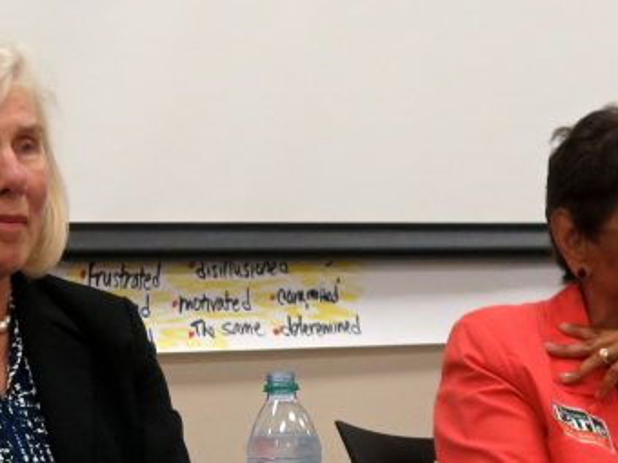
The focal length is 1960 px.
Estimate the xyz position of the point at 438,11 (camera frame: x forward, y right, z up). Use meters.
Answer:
(3.78, 0.25, 0.42)

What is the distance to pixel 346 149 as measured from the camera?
365cm

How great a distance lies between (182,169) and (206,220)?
101 mm

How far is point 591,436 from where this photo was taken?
105 inches

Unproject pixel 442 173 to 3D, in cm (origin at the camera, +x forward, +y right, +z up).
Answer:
(375, 25, 11)

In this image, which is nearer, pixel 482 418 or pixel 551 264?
pixel 482 418

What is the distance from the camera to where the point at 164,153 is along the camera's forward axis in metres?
3.45

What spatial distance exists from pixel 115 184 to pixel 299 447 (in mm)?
582

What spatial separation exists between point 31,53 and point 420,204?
1230 millimetres

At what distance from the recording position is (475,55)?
3.82 metres

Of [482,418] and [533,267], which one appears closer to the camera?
[482,418]

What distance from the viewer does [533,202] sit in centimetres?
383

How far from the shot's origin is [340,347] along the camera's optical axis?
362cm

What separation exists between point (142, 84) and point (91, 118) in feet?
0.39

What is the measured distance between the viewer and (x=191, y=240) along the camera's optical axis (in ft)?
11.3

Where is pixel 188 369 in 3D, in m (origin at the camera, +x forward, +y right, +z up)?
(3.52, -0.22, -0.25)

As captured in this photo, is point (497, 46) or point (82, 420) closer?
point (82, 420)

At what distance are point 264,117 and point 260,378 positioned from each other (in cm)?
48

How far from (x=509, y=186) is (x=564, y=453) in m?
1.22

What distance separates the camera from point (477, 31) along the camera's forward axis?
3.82 m

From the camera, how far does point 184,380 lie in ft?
11.5
